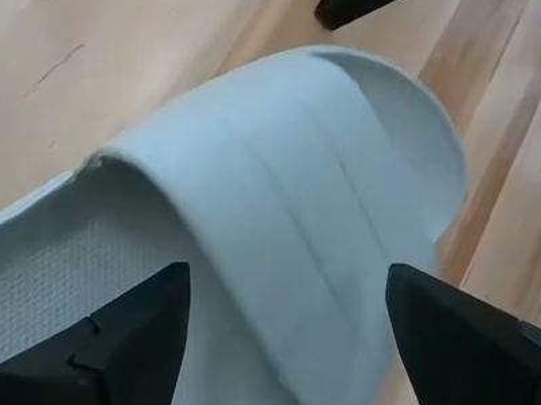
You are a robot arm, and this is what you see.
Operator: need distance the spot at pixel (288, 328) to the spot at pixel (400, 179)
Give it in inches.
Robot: 2.4 in
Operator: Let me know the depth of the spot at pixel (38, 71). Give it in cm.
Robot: 14.5 cm
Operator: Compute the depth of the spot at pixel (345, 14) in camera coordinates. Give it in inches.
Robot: 7.2 in
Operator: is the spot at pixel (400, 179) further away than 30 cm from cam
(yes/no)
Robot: no
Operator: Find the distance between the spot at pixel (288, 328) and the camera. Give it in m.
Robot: 0.112 m
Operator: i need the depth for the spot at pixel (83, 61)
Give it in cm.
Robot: 15.2 cm
